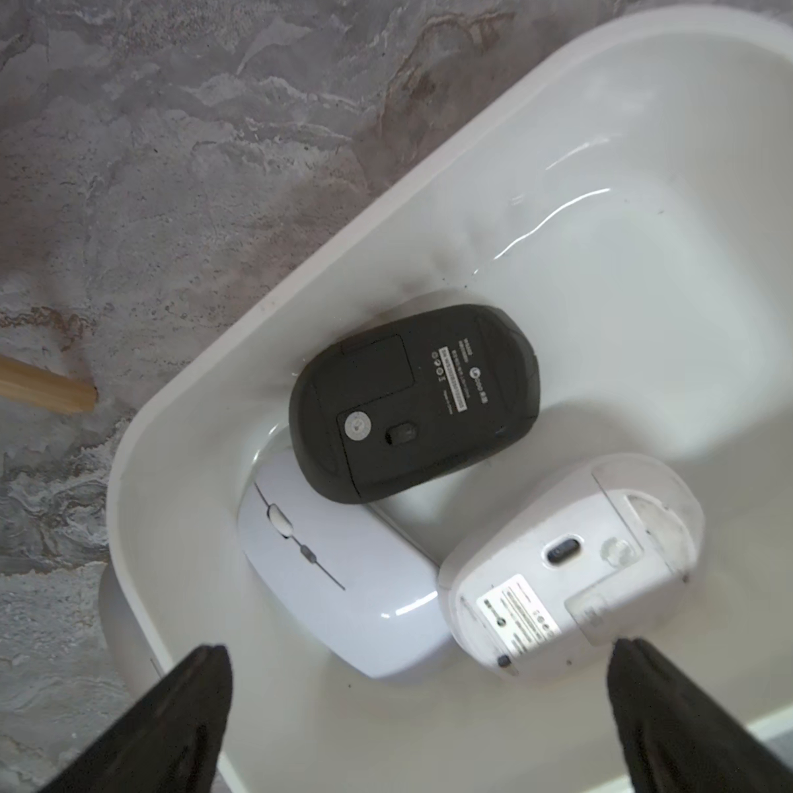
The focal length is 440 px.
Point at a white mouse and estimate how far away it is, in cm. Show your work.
Location: (345, 573)
Edges: (249, 488), (439, 658)
Size in the image = sqrt((439 - 249)^2 + (658 - 488)^2) = 255 px
Actual size ≈ 10.5 cm
Distance = focal length * actual size / size in the image = 440 * 10.5 / 255 = 18.1 cm
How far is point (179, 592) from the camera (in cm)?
17.2
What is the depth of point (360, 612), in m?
0.179
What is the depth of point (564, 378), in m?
0.176
